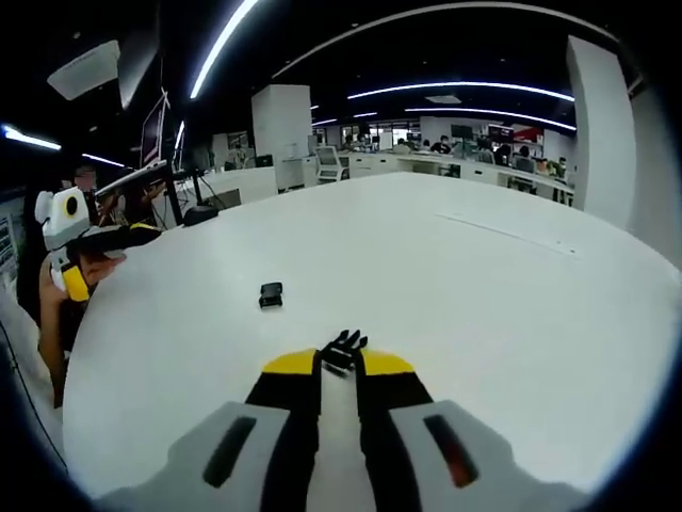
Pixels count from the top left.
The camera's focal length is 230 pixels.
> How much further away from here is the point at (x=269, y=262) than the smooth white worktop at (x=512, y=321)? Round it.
0.12 meters
